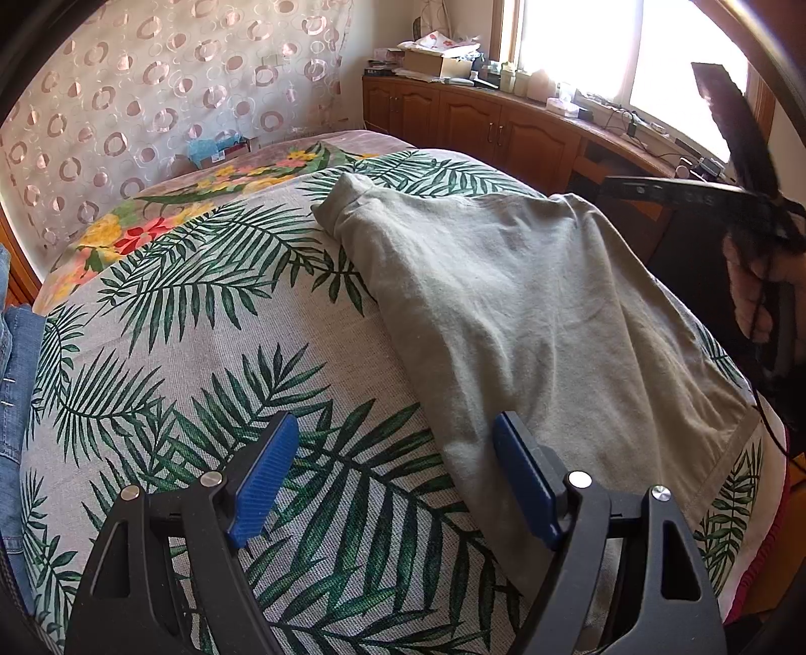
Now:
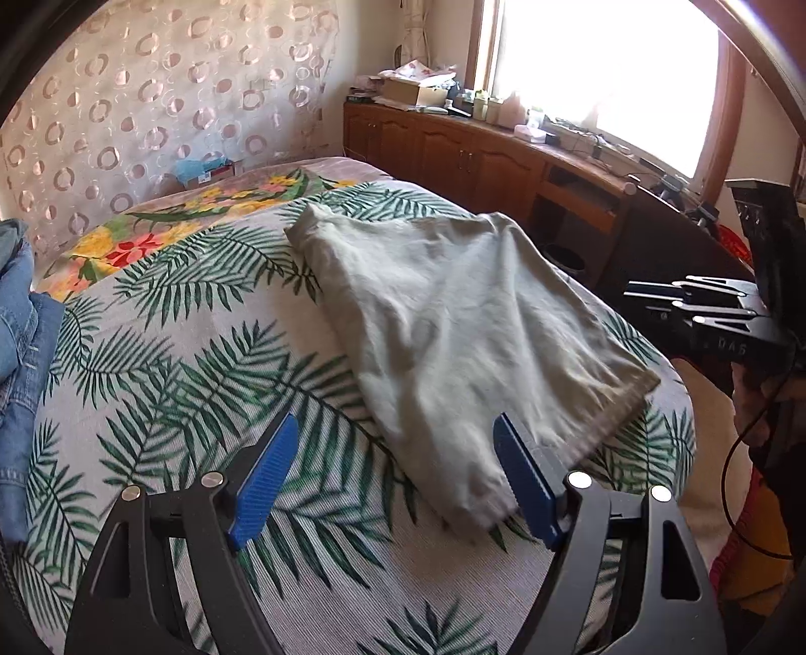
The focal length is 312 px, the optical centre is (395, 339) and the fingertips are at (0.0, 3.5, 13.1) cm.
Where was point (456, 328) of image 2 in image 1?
[564, 358]
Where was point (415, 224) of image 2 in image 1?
[480, 203]
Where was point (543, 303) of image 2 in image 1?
[645, 316]
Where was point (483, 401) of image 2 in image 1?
[612, 476]
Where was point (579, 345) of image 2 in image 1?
[686, 375]
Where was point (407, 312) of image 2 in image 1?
[504, 338]
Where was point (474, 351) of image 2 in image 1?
[593, 395]
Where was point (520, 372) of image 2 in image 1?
[648, 428]
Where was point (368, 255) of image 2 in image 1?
[434, 244]
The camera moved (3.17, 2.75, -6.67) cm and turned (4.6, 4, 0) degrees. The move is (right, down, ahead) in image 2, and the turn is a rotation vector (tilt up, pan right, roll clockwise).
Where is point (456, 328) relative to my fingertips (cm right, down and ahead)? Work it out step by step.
Same point in image 1: (564, 358)
Lens distortion: too large to triangulate
Estimated depth ≈ 20.5 cm
Right of the camera = (x - centre x) × depth / focal length = (456 - 395) × 20.5 / 312 = 4.0 cm
Down from the camera = (y - centre y) × depth / focal length = (328 - 339) × 20.5 / 312 = -0.7 cm
Offset = (right, down, depth) - fingertips = (4.0, -0.7, 20.5) - (0.0, 3.5, 13.1) = (4.0, -4.2, 7.4) cm
Would closing now pinch that exact spot? no
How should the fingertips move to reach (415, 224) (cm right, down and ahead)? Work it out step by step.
Same point in image 1: (480, 203)
Lens distortion: too large to triangulate
Estimated depth ≈ 30.2 cm
Right of the camera ≈ 2.1 cm
Down from the camera ≈ -11.7 cm
Offset = (right, down, depth) - fingertips = (2.1, -11.7, 30.2) - (0.0, 3.5, 13.1) = (2.1, -15.2, 17.1) cm
Would closing now pinch that exact spot? no
